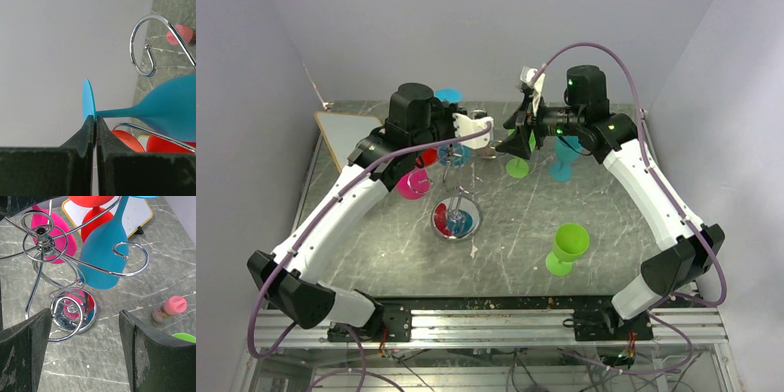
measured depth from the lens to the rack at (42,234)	0.18 m
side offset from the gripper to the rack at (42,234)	left 0.05 m
